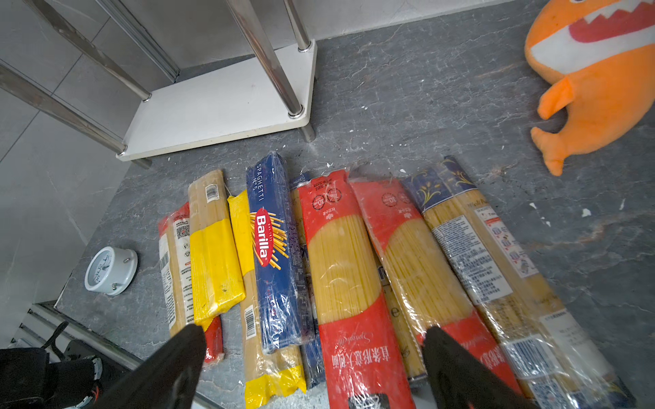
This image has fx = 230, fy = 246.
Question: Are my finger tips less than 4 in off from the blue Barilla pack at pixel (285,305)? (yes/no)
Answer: no

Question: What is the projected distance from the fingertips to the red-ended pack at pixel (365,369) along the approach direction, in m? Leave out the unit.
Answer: 0.070

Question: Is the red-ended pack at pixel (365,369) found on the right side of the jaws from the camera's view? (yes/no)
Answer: yes

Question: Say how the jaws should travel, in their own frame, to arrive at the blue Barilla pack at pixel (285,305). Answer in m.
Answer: left 0.031, down 0.137, forward 0.132

